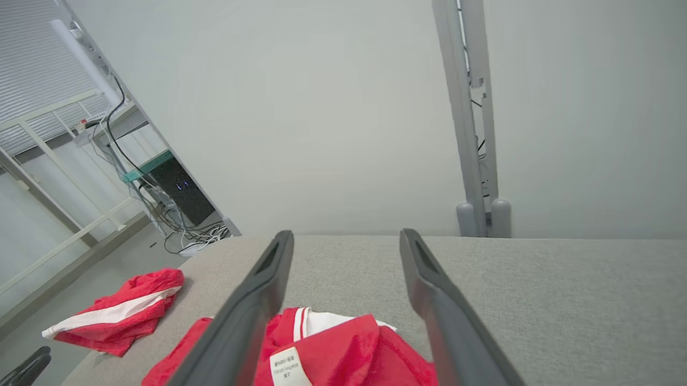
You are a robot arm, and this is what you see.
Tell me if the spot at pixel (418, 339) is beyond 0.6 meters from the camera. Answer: Nope.
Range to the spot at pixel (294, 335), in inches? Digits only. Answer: 11.7
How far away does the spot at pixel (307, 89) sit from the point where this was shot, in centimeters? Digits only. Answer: 61.9
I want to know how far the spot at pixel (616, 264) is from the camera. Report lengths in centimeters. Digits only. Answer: 26.2
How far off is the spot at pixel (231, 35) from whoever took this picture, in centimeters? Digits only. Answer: 61.4
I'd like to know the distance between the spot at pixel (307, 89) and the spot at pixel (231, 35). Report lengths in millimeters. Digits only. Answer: 220
